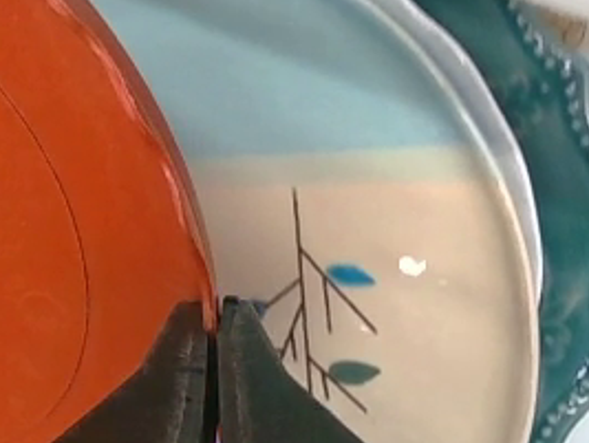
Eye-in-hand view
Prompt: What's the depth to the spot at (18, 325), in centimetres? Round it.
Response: About 17 centimetres

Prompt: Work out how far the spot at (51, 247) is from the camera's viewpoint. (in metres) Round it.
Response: About 0.16 metres

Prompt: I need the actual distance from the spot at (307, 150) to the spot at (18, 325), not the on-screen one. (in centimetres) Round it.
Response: About 8 centimetres

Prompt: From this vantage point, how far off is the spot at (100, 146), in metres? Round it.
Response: About 0.14 metres

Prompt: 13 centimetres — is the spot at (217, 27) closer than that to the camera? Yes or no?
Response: No

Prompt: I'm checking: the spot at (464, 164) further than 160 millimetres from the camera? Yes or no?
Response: Yes

